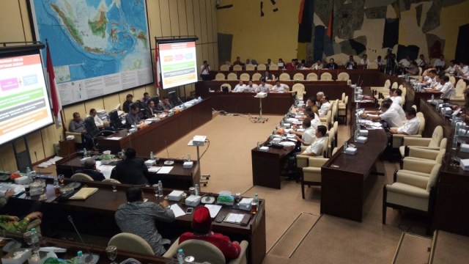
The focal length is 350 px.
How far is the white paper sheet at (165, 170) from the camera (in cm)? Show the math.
Opposite edges: (156, 172), (173, 166)
Physical span ≈ 28.0 cm
Span in pixels = √((173 − 156)² + (172 − 166)²) = 18 px
Depth = focal length × physical span ÷ span in pixels = 350 × 28.0 ÷ 18 = 544.4 cm
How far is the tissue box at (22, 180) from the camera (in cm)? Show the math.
Opposite edges: (14, 182), (29, 179)
Physical span ≈ 19.8 cm
Span in pixels = √((29 − 14)² + (182 − 179)²) = 15 px
Depth = focal length × physical span ÷ span in pixels = 350 × 19.8 ÷ 15 = 462.0 cm
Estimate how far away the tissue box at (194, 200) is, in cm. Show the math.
Opposite edges: (184, 200), (200, 200)
Physical span ≈ 18.4 cm
Span in pixels = 200 − 184 = 16 px
Depth = focal length × physical span ÷ span in pixels = 350 × 18.4 ÷ 16 = 402.5 cm
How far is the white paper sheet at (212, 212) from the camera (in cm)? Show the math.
Opposite edges: (205, 206), (222, 206)
Physical span ≈ 18.9 cm
Span in pixels = 222 − 205 = 17 px
Depth = focal length × physical span ÷ span in pixels = 350 × 18.9 ÷ 17 = 389.1 cm
